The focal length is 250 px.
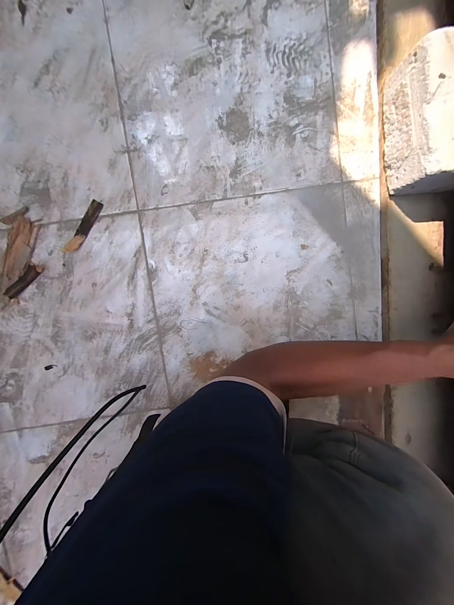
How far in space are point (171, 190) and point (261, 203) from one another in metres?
0.175

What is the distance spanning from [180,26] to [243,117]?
0.192 m

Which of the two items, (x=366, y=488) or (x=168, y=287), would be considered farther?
(x=168, y=287)

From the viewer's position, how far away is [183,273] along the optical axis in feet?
1.611

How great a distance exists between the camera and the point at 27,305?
489mm

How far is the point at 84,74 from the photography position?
0.449 m

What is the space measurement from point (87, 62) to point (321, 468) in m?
0.700

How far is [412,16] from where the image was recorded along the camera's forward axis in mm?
433

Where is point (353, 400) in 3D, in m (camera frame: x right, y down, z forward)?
(0.253, 0.196, 0.495)

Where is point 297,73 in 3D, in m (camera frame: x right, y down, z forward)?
(0.132, -0.428, 0.461)

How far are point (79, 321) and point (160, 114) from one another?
1.400 ft

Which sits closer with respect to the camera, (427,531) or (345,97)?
(427,531)

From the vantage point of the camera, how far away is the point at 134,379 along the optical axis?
507mm

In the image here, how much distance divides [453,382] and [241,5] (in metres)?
0.799

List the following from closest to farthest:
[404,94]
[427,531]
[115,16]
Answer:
[427,531]
[404,94]
[115,16]

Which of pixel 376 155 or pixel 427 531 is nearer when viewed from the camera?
pixel 427 531

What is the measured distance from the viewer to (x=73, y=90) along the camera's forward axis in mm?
453

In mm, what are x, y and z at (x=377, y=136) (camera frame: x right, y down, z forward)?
(288, -318, 472)

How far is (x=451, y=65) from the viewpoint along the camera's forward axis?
1.155 ft

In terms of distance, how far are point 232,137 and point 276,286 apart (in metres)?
0.295

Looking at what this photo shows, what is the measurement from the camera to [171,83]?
45.7 cm

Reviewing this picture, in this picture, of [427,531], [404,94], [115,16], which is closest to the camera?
[427,531]

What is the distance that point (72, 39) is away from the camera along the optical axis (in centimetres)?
44.4
